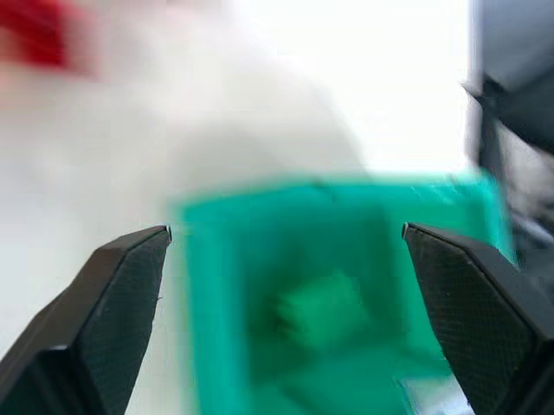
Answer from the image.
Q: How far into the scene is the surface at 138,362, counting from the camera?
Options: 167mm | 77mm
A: 77mm
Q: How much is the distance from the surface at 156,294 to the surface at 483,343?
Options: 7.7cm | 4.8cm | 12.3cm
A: 7.7cm
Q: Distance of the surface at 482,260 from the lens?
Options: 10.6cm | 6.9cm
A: 6.9cm
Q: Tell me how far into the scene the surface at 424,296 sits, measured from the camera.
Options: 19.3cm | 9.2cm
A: 9.2cm
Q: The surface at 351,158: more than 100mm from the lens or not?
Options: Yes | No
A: Yes
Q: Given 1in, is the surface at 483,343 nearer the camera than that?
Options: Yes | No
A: No
